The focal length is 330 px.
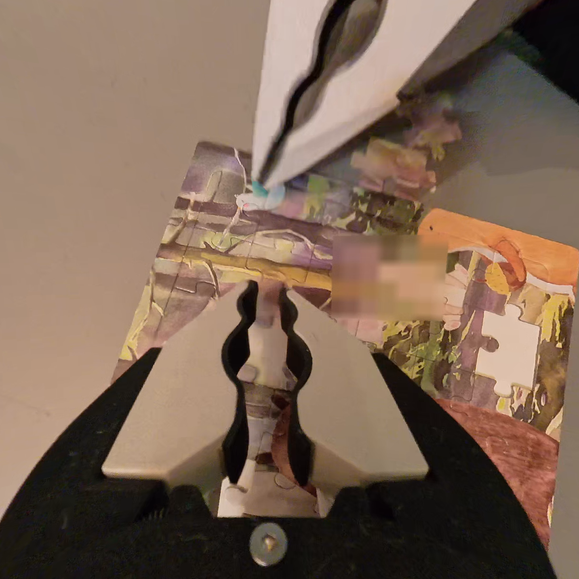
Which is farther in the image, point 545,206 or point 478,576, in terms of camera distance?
point 545,206

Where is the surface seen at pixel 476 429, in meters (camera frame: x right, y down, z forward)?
(0.091, 0.070, 0.157)

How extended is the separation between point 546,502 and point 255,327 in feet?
0.531

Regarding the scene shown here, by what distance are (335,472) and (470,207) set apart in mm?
175

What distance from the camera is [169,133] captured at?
18.3 cm

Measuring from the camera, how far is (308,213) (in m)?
0.179

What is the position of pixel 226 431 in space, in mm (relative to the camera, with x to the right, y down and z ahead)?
(-14, 32, 68)

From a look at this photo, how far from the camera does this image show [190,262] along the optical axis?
165 mm

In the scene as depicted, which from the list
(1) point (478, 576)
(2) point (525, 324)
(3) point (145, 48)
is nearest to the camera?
(1) point (478, 576)

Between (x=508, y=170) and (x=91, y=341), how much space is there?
24.2 cm

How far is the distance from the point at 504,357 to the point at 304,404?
14.1 centimetres

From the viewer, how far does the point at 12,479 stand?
129 mm

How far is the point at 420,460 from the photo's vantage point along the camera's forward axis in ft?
0.211

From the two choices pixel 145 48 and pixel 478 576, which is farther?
pixel 145 48

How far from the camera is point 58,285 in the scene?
0.508 feet

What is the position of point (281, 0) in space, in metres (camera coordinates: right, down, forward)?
(-0.004, -0.101, 0.127)

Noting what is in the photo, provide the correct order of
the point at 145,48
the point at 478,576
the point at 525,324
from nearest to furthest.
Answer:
the point at 478,576
the point at 525,324
the point at 145,48

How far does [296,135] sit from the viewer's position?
141 mm

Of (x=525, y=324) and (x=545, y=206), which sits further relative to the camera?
(x=545, y=206)

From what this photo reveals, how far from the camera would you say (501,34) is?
8.99 inches

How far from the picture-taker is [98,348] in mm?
149

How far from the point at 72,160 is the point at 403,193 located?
177 millimetres

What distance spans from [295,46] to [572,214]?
17.6 centimetres
